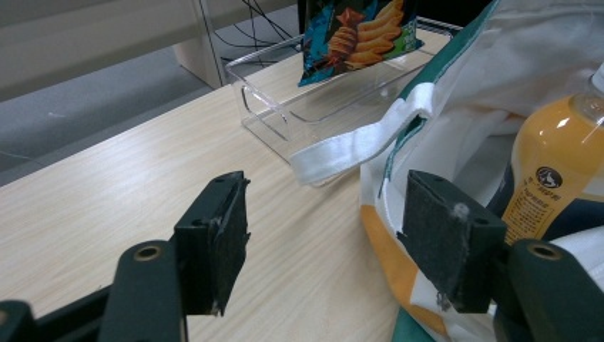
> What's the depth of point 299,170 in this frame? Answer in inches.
Close to 8.4in.
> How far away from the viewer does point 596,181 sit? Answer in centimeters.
13.3cm, roughly.
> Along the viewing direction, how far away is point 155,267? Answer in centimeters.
It's roughly 6.0cm from the lens.
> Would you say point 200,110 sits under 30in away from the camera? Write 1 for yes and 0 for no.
1
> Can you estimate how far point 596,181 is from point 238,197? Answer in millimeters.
roughly 152mm
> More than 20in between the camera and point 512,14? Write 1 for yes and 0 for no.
0
